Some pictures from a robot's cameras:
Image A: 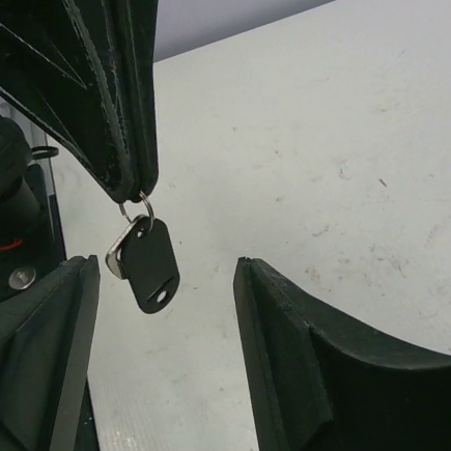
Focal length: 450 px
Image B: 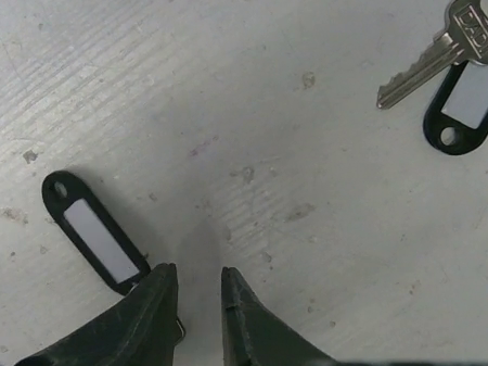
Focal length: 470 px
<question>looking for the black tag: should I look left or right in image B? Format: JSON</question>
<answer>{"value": "right"}</answer>
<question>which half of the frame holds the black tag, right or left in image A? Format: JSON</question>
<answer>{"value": "left"}</answer>
